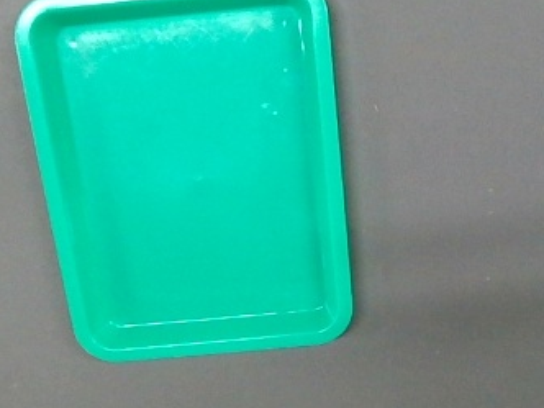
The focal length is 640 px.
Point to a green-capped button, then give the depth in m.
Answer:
not in frame
